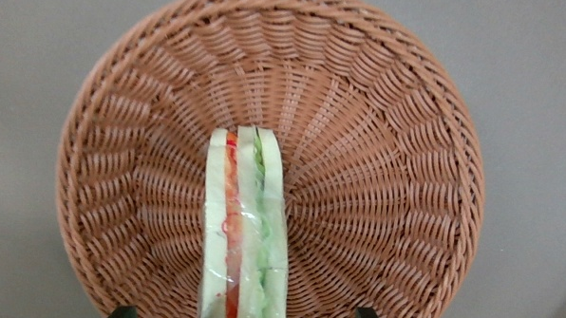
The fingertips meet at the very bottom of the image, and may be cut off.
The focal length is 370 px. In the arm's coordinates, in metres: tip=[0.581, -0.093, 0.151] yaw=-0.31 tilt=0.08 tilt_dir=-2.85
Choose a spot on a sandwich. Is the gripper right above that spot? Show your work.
Sandwich: at (243, 237)
Going straight down, the gripper lands at: (257, 276)
Error right in the image ≈ -0.009 m
Error up in the image ≈ 0.017 m
Image right, in the arm's axes = (cos(yaw), sin(yaw)) = (cos(-0.31), sin(-0.31)) = (0.952, -0.305)
Image up, in the arm's axes = (-sin(yaw), cos(yaw)) = (0.305, 0.952)
Move = error right × image right + error up × image up = -0.009 × (0.952, -0.305) + 0.017 × (0.305, 0.952) = (-0.003, 0.019) m
Target = tip + move = (0.581, -0.093) + (-0.003, 0.019) = (0.578, -0.074) m
Distance to move = √((-0.003)² + 0.019²) = 0.019 m
Lined up (within 0.02 m)? 0.019 < 0.02, so yes
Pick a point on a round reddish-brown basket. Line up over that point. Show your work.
Round reddish-brown basket: at (378, 152)
Going straight down, the gripper lands at: (257, 276)
Error right in the image ≈ 0.084 m
Error up in the image ≈ 0.057 m
Image right, in the arm's axes = (cos(yaw), sin(yaw)) = (cos(-0.31), sin(-0.31)) = (0.952, -0.305)
Image up, in the arm's axes = (-sin(yaw), cos(yaw)) = (0.305, 0.952)
Move = error right × image right + error up × image up = 0.084 × (0.952, -0.305) + 0.057 × (0.305, 0.952) = (0.097, 0.029) m
Target = tip + move = (0.581, -0.093) + (0.097, 0.029) = (0.678, -0.064) m
Distance to move = √(0.097² + 0.029²) = 0.101 m
Lined up already (within 0.02 m)? 0.101 ≥ 0.02, so no
